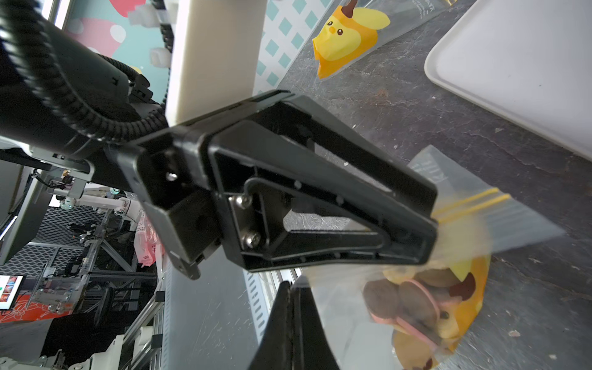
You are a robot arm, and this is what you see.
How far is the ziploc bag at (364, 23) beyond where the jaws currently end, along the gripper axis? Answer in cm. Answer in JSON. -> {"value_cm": 29}
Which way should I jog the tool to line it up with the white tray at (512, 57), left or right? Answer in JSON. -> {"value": "right"}
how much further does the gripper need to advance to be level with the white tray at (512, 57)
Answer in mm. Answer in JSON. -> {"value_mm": 180}
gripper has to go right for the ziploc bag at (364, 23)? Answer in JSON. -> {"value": true}
